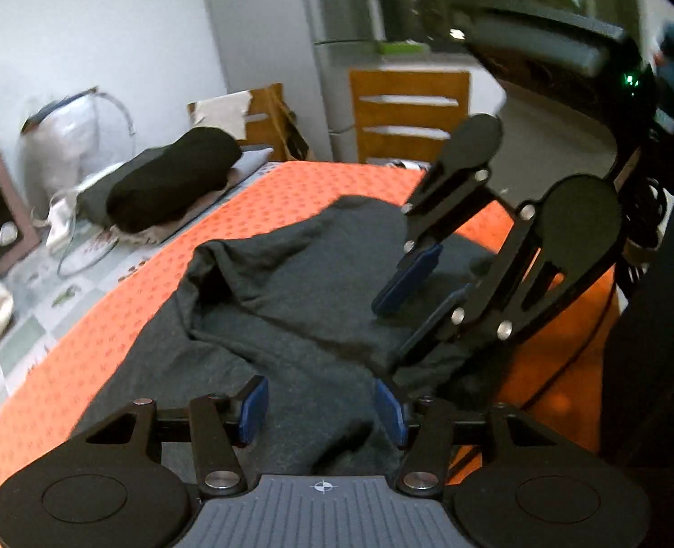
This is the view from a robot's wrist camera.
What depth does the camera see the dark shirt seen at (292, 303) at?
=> 0.275 metres
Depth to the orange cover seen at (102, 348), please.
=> 0.282 metres
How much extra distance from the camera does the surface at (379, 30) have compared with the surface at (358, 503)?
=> 1.353 metres
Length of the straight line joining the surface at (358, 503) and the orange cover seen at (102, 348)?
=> 0.341 metres
